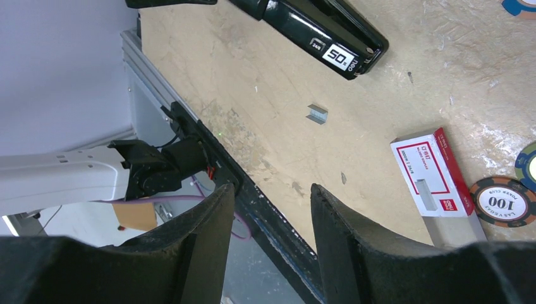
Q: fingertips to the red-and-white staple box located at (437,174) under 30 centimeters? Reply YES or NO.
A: YES
